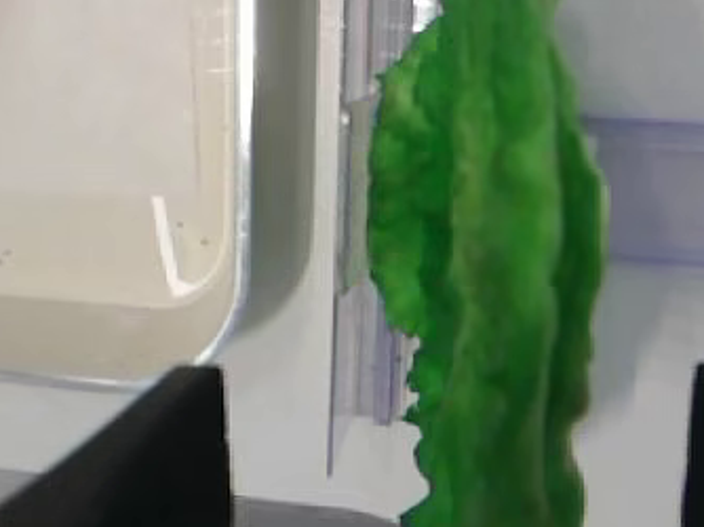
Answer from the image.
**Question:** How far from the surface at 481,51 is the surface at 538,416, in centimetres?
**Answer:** Roughly 5.2 cm.

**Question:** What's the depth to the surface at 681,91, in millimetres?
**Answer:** Roughly 217 mm from the viewpoint.

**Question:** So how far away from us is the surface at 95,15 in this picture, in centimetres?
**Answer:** The camera is 24.0 cm from the surface at 95,15.

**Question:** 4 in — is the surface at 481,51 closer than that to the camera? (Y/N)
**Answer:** N.

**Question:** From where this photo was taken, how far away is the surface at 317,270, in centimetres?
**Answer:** Looks like 24.6 cm.

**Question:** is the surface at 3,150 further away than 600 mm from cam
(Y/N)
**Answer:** N.

